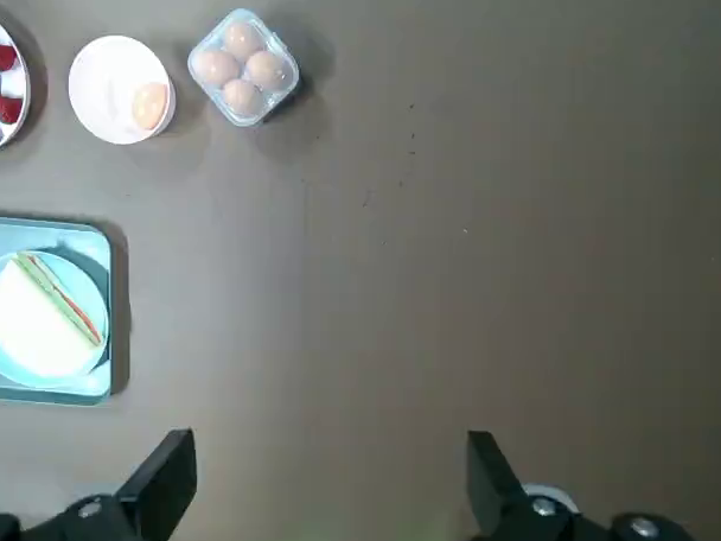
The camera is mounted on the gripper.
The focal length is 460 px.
What's the z-distance of the spot at pixel (242, 420) from the camera?
Options: 1.514 m | 0.637 m | 0.982 m
0.637 m
Please tell me the depth of the spot at pixel (547, 290) as seen from the camera.
Options: 0.600 m | 1.655 m | 0.997 m | 2.747 m
0.600 m
Next, the distance between the spot at pixel (547, 290) and the spot at pixel (5, 231).
Options: 0.715 m | 0.407 m | 1.259 m | 2.214 m
0.715 m
What's the range from the camera to the spot at pixel (630, 413)?
Options: 0.413 m | 0.623 m
0.623 m
how far away is the spot at pixel (707, 468) from the camera in this shot
Options: 0.632 m | 0.997 m
0.632 m
How far off is the spot at pixel (187, 268) from whoever took this picture?
Options: 0.606 m | 1.253 m
0.606 m
How far does the camera sit from the spot at pixel (230, 259)?
Options: 1.615 m | 0.987 m | 0.603 m
0.603 m
